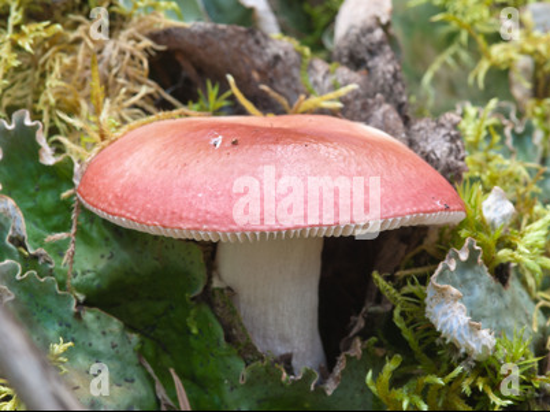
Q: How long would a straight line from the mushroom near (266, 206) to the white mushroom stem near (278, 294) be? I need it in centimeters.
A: 4
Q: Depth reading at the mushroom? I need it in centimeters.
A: 13
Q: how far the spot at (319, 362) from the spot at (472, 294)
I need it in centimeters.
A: 4
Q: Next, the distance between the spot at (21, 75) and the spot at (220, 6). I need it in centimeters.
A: 5
